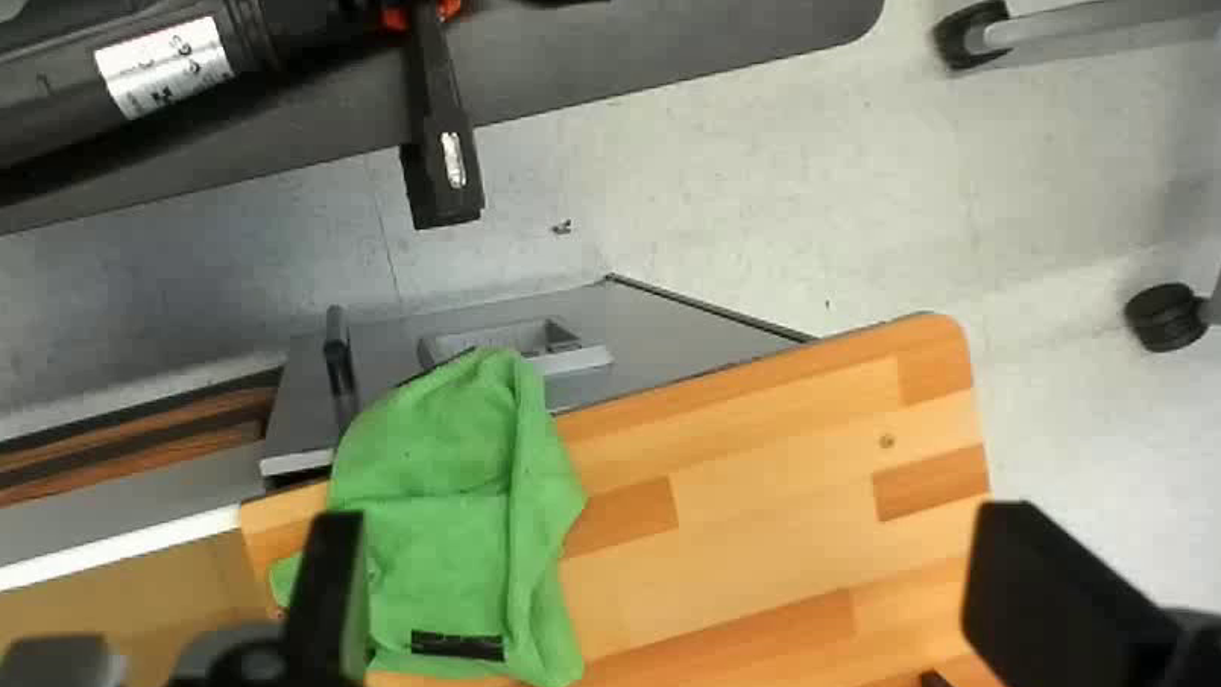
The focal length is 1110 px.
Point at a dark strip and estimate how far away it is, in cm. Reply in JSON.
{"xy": [459, 645], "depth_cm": 56.2}
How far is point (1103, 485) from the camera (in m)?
1.236
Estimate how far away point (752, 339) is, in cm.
65.2
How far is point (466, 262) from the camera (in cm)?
110.5
